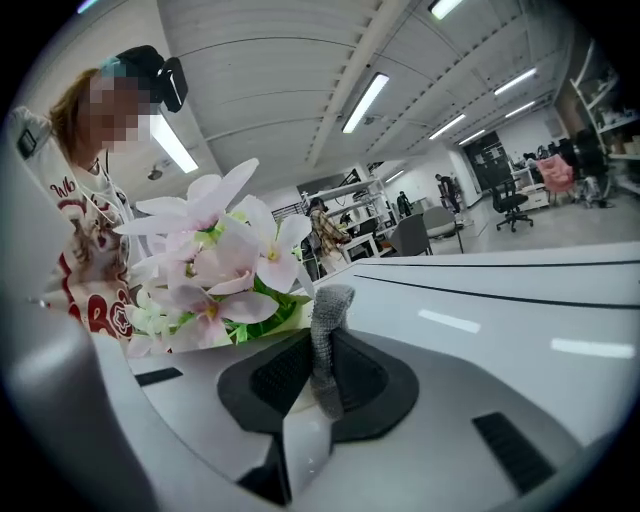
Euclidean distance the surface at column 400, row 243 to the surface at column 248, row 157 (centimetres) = 290.5
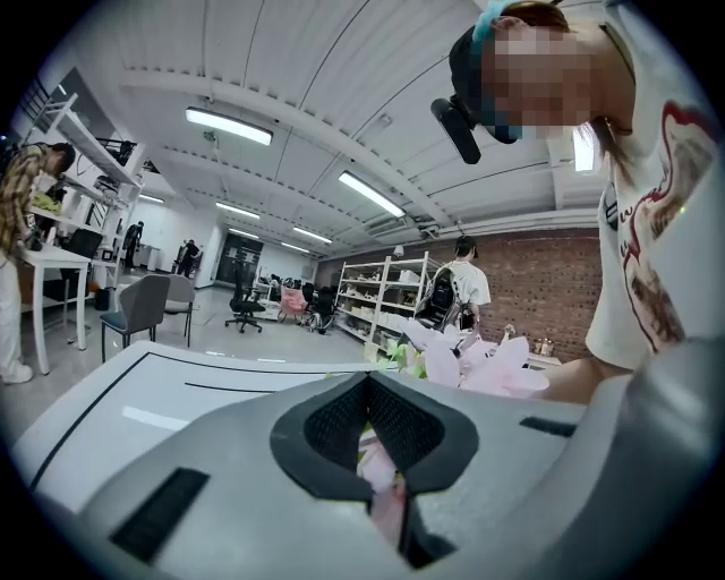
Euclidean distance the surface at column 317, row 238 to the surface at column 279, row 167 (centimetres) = 276.5
